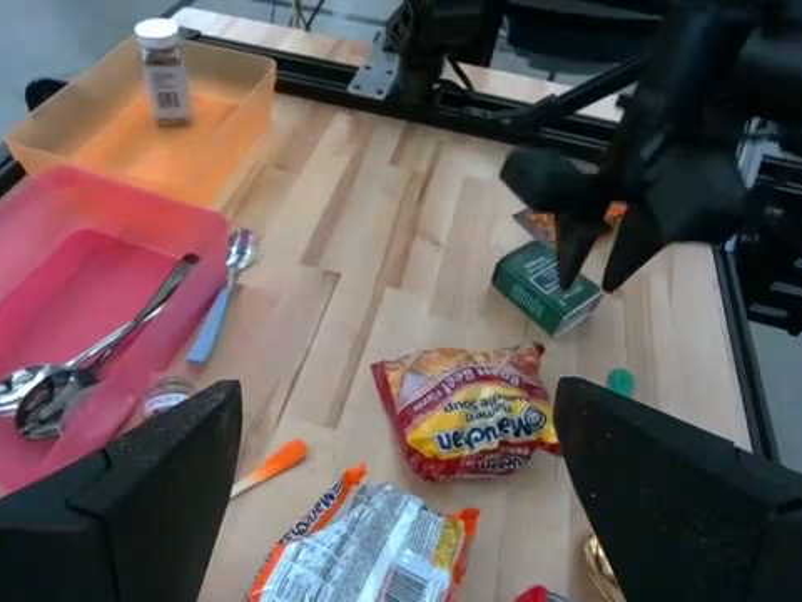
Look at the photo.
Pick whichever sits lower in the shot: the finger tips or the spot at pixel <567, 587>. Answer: the spot at pixel <567, 587>
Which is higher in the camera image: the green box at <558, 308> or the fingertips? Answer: the green box at <558, 308>
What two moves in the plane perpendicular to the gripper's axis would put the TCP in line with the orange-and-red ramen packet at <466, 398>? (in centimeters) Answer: right: 7.3, down: 14.1
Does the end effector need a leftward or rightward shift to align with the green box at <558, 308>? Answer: right
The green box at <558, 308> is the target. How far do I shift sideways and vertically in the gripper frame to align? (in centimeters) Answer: right: 16.8, down: 10.6
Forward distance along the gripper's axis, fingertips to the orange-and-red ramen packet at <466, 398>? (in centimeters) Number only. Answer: 24.8
